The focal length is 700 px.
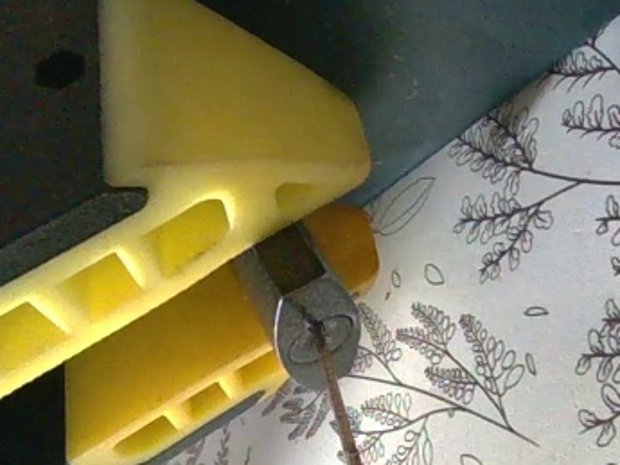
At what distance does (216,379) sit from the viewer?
0.117 metres

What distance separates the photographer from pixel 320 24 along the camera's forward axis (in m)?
0.104

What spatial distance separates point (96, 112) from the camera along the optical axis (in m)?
0.079

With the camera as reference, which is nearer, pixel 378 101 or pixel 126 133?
pixel 126 133

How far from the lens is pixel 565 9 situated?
10.2 cm

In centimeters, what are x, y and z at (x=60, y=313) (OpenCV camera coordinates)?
(-2.9, 0.9, 8.3)

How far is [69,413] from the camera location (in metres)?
0.116

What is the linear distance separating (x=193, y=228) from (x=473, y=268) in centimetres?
5.6

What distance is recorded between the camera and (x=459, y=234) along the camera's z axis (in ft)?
0.424

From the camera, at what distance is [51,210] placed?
0.073m

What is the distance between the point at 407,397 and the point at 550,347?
3.8 centimetres

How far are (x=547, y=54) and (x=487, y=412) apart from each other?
5.9 cm

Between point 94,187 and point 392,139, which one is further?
point 392,139

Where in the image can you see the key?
(351, 455)

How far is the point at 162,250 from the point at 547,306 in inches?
2.27

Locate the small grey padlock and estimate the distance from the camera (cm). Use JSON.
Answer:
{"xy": [313, 320], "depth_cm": 9.8}

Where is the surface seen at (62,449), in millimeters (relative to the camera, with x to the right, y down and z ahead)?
(-39, 34, 113)

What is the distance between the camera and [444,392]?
0.401 ft
